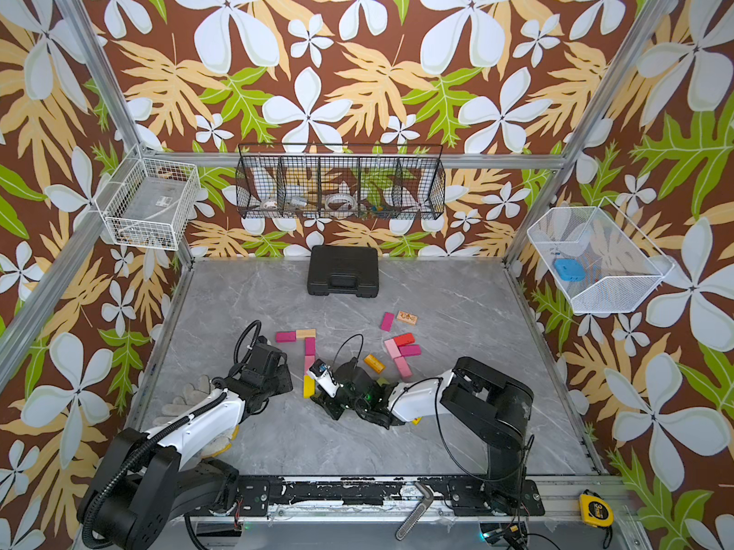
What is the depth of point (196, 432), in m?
0.499
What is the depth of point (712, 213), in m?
0.588
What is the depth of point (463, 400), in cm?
50.7
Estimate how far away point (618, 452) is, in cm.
79.2
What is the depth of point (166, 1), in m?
0.692
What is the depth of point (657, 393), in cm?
68.1
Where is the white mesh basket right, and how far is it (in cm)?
(602, 263), 83.0 cm
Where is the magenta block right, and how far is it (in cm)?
(405, 350), 102.6 cm
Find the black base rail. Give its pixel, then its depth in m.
(253, 496), 0.754 m
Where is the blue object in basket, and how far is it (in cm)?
(566, 270), 83.7 cm
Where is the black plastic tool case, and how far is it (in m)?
(362, 262), 1.169 m
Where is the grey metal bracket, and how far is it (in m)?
(409, 525), 0.718 m
